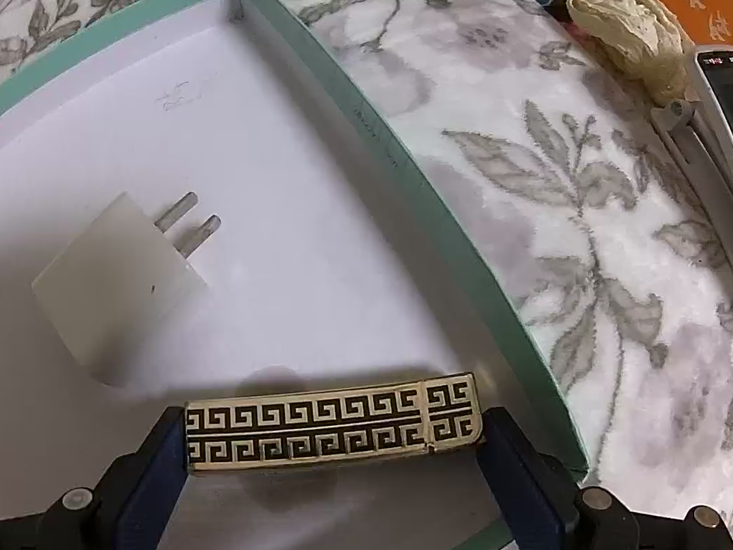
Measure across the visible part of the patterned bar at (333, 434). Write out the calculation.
True span ≈ 1.9 cm
Edge pixels: (329, 390), (336, 461)
Apparent span = √((336 - 329)² + (461 - 390)²) = 71 px
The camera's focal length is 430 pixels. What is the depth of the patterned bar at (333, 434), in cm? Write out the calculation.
Depth = focal length × true span / apparent span = 430 × 1.9 / 71 = 11.5 cm
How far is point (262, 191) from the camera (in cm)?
14.3
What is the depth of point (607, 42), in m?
0.157
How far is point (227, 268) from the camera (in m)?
0.135
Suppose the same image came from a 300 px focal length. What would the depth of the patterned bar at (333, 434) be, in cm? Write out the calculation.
Depth = focal length × true span / apparent span = 300 × 1.9 / 71 = 8.0 cm
